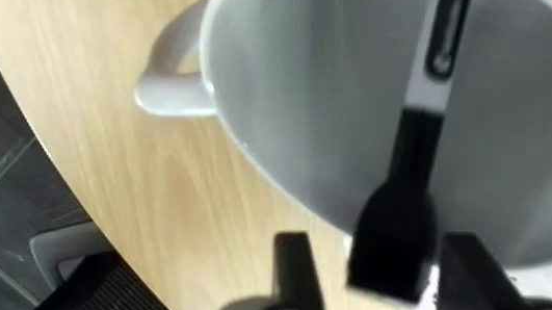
- 0.22 meters: is pixel x=100, y=103 farther than that from the camera?
= Yep.
- 0.22 meters: is pixel x=132, y=251 farther than that from the camera?
= Yep.
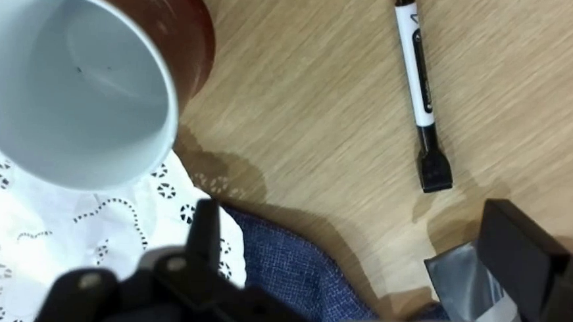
- 0.5 meters: is the mug cup at pixel x=162, y=23 farther than that from the camera?
= Nope.
- 0.1 meters: is pixel x=561, y=31 farther than that from the camera?
= Yep.
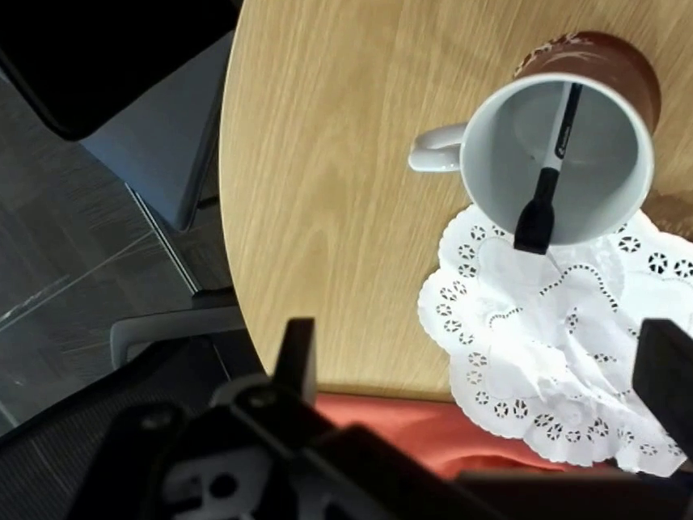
- 0.4 meters: is the brush at pixel x=544, y=186 farther than that from the camera?
= Nope.
- 0.54 meters: is the mug at pixel x=604, y=158 farther than that from the camera?
= Nope.
